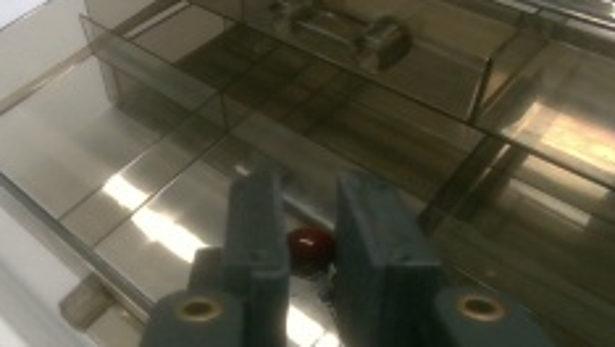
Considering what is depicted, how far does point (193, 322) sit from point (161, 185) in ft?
0.54

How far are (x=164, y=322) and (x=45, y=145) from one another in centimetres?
19.7

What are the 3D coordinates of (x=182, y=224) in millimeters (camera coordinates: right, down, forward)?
(-47, 19, 209)

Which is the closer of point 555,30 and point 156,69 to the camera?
point 555,30

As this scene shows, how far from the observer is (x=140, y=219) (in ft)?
0.69

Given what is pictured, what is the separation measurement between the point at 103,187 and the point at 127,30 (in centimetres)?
6.2

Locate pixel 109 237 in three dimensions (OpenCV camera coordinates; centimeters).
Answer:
(-7.3, 2.4, 20.3)

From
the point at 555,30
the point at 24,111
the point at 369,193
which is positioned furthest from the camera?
the point at 24,111

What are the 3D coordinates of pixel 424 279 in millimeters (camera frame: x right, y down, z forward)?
(15, 13, 74)

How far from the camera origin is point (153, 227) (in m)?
0.21

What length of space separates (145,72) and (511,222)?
0.15 m

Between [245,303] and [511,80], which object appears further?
[511,80]

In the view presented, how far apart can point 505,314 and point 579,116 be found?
6.9 cm

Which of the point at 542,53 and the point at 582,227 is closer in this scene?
the point at 542,53

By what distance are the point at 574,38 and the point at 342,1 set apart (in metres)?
0.05

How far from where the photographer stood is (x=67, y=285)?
0.19 meters

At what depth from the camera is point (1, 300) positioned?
183mm

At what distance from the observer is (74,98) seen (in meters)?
0.26

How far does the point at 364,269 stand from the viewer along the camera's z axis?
0.256 feet

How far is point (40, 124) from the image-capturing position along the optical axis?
24.3 cm

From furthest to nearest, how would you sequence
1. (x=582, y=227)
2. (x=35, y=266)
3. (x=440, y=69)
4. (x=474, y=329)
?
1. (x=582, y=227)
2. (x=35, y=266)
3. (x=440, y=69)
4. (x=474, y=329)

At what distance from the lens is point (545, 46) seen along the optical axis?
119 mm

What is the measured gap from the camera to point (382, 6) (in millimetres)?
135
